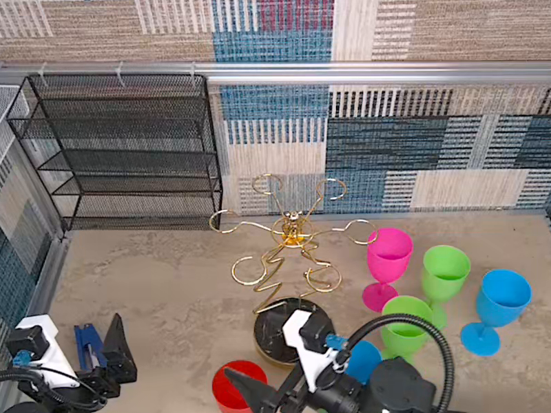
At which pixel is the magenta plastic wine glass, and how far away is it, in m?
(389, 256), 0.949 m
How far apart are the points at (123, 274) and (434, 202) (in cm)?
73.7
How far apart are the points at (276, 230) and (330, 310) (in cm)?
30.1
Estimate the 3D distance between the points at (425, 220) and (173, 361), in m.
0.65
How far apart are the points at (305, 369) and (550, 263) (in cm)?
80.1
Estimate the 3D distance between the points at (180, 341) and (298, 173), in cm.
45.6
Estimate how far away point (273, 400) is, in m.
0.57
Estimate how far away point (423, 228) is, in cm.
120.7
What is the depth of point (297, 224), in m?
0.79
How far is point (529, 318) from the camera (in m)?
1.05
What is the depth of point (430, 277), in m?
0.91
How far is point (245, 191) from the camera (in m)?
1.21
